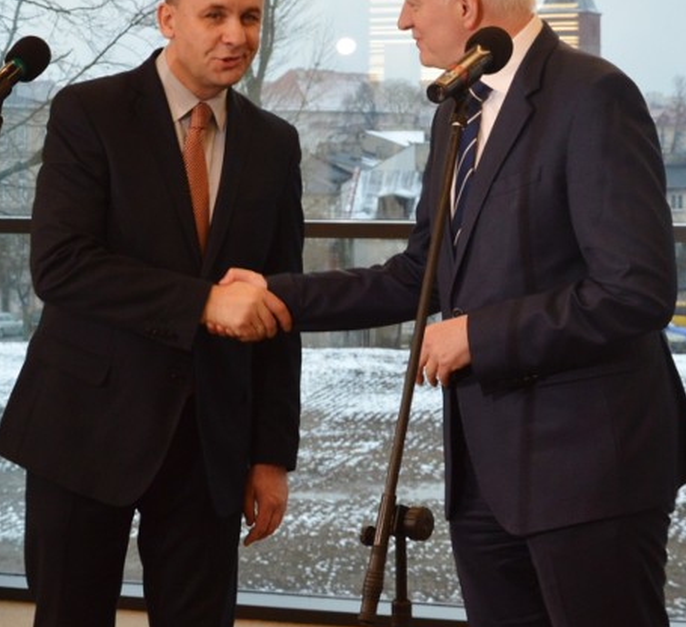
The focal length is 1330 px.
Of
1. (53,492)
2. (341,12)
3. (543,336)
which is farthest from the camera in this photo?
(341,12)

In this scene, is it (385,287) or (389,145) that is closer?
(385,287)

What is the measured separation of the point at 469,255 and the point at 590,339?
0.94 feet

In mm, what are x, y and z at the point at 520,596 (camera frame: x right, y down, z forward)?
(302, 479, 2279)

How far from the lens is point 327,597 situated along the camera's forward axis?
4.63 m

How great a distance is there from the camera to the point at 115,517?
8.45ft

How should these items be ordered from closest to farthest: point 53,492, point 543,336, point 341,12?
point 543,336, point 53,492, point 341,12

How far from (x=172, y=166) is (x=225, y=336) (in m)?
0.34

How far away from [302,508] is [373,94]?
1446 mm

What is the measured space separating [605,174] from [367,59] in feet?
8.46

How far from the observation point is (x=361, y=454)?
4.60 m

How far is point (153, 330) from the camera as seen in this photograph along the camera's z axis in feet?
8.09

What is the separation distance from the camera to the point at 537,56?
219cm

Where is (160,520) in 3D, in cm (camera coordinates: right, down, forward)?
(-35, 40, 260)

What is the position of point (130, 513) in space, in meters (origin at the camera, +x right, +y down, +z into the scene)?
(-0.41, 0.39, 2.61)

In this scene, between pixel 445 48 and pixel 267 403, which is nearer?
pixel 445 48

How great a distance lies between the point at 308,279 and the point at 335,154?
2.04 metres

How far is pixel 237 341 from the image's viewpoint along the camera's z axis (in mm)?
2624

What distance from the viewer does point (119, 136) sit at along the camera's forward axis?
2.54 m

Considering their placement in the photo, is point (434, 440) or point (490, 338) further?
point (434, 440)

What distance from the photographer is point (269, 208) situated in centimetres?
266

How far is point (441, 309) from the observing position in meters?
2.41

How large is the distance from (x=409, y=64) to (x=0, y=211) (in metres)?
1.57
